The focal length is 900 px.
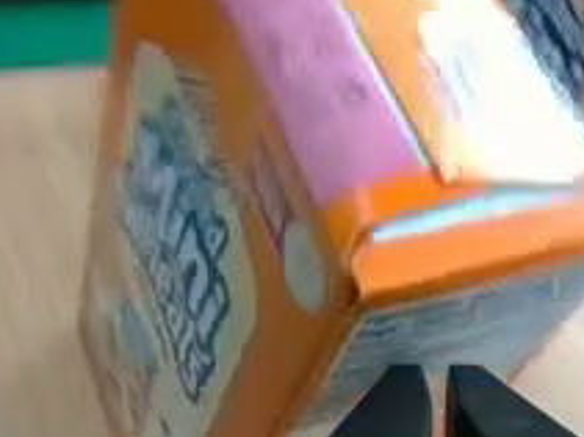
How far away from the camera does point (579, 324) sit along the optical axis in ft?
0.819

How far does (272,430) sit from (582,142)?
0.169ft

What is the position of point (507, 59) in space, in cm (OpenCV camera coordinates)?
(2.6, -1.9, 10.7)

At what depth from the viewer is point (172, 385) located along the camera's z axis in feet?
0.471

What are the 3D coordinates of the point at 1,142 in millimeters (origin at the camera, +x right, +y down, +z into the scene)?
(-73, -19, 238)

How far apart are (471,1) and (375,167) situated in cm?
3.1

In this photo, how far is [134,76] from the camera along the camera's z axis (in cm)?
13.3

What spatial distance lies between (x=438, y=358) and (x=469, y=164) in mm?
27

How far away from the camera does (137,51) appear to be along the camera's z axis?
0.130 meters

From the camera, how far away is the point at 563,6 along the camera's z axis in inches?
6.86

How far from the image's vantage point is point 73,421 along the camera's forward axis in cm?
19.8

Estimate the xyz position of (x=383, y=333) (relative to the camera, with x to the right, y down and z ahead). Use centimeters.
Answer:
(1.0, 1.3, 9.8)

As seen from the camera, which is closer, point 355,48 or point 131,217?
point 355,48

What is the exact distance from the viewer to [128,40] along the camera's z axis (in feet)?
0.435

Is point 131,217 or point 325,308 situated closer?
point 325,308

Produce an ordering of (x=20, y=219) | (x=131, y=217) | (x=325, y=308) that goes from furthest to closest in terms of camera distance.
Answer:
(x=20, y=219) > (x=131, y=217) > (x=325, y=308)

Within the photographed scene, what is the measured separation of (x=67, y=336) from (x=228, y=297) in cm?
10.3

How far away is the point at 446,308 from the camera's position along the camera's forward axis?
99 millimetres

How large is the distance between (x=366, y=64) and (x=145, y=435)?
0.093 meters

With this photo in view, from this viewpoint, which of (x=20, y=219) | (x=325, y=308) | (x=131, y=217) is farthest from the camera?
(x=20, y=219)

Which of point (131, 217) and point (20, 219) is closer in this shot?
point (131, 217)

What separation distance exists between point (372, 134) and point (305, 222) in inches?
0.46

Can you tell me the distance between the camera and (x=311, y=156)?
0.095 metres
